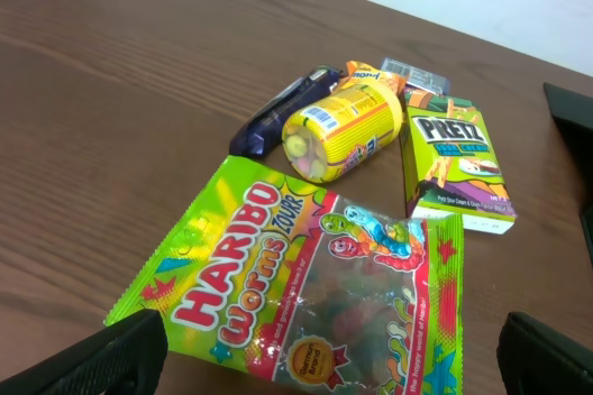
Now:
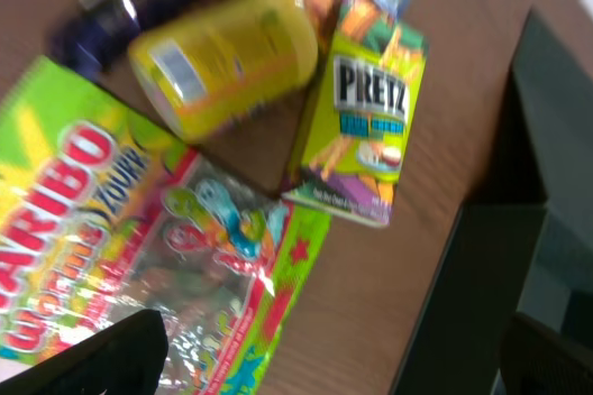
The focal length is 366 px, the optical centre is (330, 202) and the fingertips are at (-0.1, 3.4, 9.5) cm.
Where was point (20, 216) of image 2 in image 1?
[224, 241]
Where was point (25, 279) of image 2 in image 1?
[233, 281]
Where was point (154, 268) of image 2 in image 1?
[327, 268]
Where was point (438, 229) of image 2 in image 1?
[570, 236]
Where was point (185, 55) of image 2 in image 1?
[322, 108]
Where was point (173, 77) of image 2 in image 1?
[317, 119]
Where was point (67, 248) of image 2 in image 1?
[261, 254]
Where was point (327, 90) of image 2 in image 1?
[416, 134]
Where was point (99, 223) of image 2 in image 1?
[280, 237]
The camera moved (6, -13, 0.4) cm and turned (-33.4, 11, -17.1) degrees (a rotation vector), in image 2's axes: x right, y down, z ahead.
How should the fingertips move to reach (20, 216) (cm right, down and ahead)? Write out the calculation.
Match in image 1: (224, 241)
Lens distortion: small
Without the rotation = (224, 241) rotated by (33.4, -11, 17.1) degrees = (146, -49)
Disparity in y = -49 - 216 = -265 px
Pixels from centre = -49 - 202 = -251 px
Depth = (focal length × move down - pixels from centre × move ahead) / disparity = (366 × (-13) - (-251) × 0.4) / (-265) = (-4758 - (-100.4)) / (-265) = -4657.6 / (-265) = 17.6 cm
Right of the camera ≈ -15.1 cm
Down from the camera ≈ 0.6 cm
From the fingertips = (right, down, depth) - fingertips = (-15.1, 0.6, 17.6) - (-0.1, 3.4, 9.5) = (-15.0, -2.8, 8.1) cm
Is that point where the fingertips would close? no
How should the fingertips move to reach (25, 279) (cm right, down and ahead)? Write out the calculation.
Match in image 1: (233, 281)
Lens distortion: small
Without the rotation = (233, 281) rotated by (33.4, -11, 17.1) degrees = (154, 9)
Disparity in y = 9 - 279 = -270 px
Pixels from centre = 9 - 202 = -193 px
Depth = (focal length × move down - pixels from centre × move ahead) / disparity = (366 × (-13) - (-193) × 0.4) / (-270) = (-4758 - (-77.2)) / (-270) = -4680.8 / (-270) = 17.3 cm
Right of the camera ≈ -14.6 cm
Down from the camera ≈ 3.7 cm
From the fingertips = (right, down, depth) - fingertips = (-14.6, 3.7, 17.3) - (-0.1, 3.4, 9.5) = (-14.5, 0.3, 7.8) cm
Is that point where the fingertips would close? no
